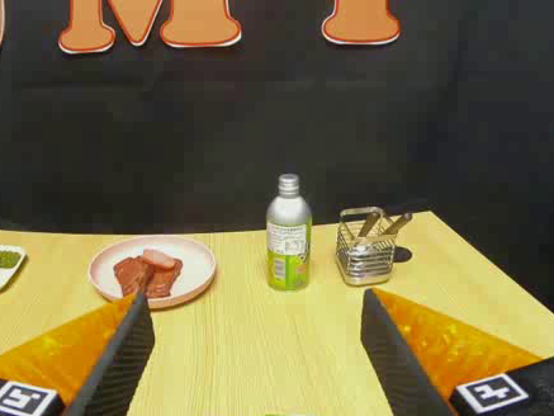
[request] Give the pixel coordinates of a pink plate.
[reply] (199, 277)
